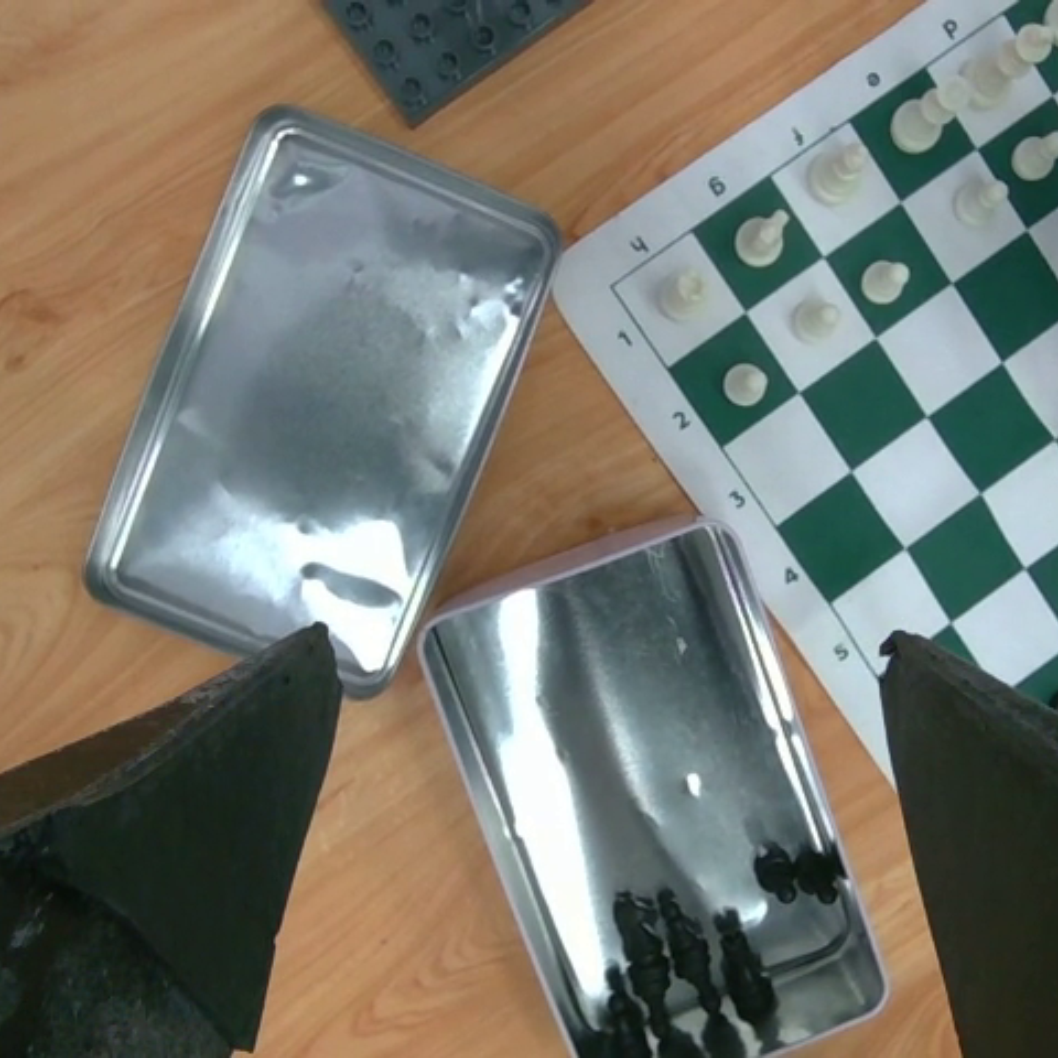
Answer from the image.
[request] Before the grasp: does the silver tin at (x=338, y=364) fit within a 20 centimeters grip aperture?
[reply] Yes.
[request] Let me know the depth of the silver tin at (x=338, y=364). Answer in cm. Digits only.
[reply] 35.4
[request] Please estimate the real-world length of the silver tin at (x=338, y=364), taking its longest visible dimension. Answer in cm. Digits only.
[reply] 19.5
